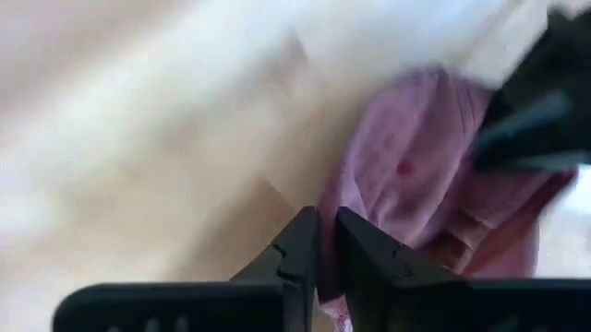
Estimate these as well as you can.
distance camera to the point at <223, 29>:
5 inches
the point at <310, 221> distance from viewpoint:
4 inches
measured distance the point at <233, 196> to the point at <223, 41>:
3 inches
the point at <434, 121> camera distance:
7 inches
measured depth of the point at <250, 112>:
6 inches
the point at <396, 55> or the point at <233, 196> farther away:
the point at <396, 55>
viewer distance to the point at <223, 41>:
5 inches
